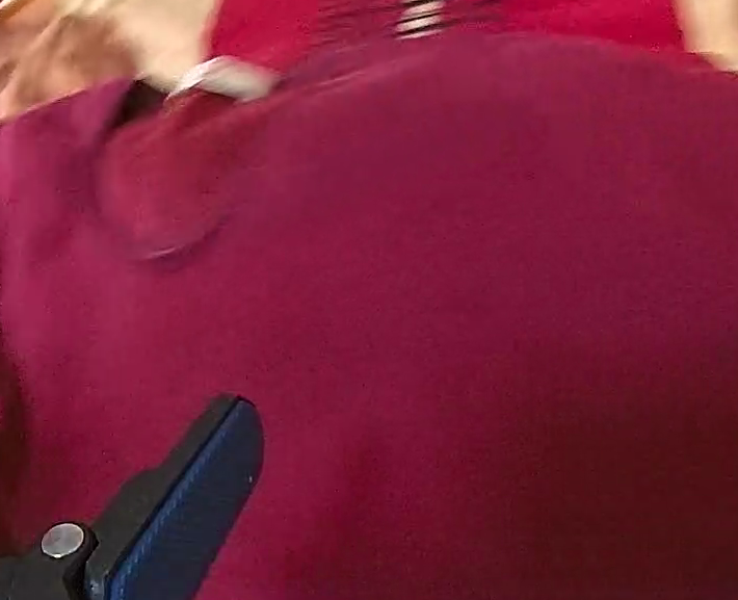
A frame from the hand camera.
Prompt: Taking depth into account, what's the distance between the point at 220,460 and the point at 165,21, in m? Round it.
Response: Roughly 0.34 m.

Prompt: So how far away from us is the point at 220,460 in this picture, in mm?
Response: Approximately 104 mm.

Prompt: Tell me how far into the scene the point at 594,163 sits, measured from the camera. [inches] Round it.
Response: Approximately 7 in.

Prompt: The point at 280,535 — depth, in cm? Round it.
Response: 17 cm or so.

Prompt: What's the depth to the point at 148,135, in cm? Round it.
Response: I'd say 24 cm.

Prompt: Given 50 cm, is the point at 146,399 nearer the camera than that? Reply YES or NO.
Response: YES

